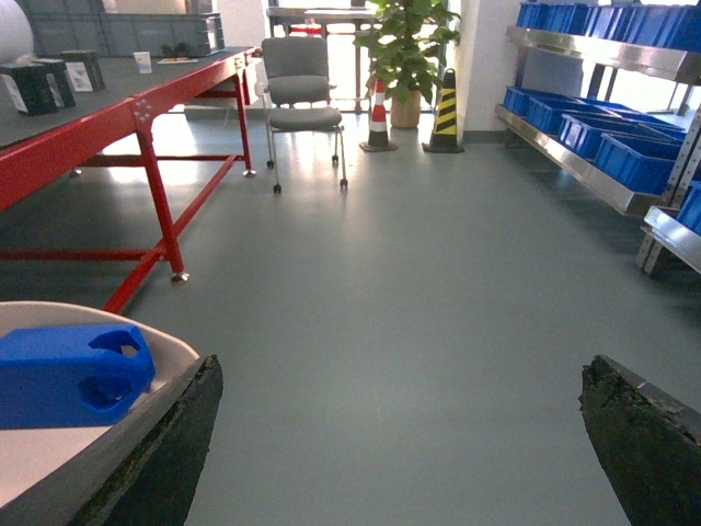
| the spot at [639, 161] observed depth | 199.3 centimeters |
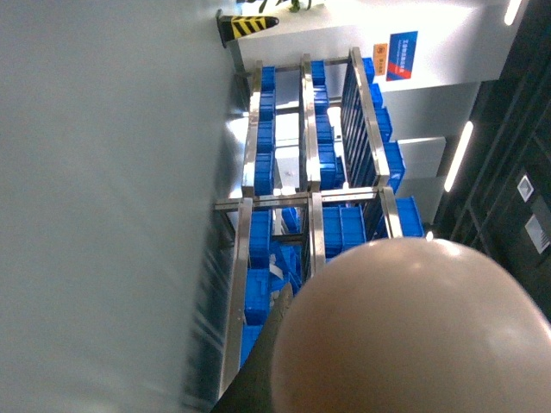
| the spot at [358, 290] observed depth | 8.4 centimeters |
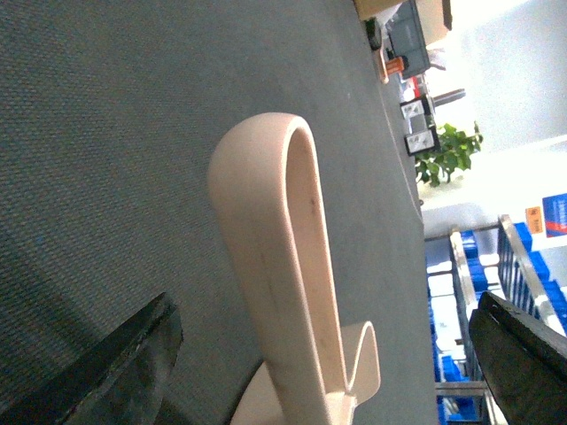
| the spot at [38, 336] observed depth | 11.1 centimeters |
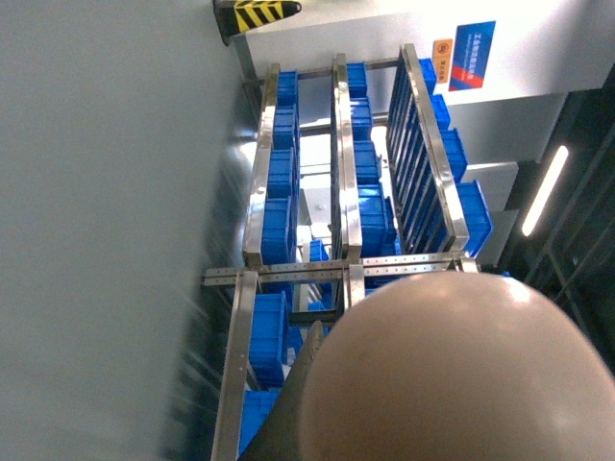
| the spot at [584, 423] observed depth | 6.6 centimeters |
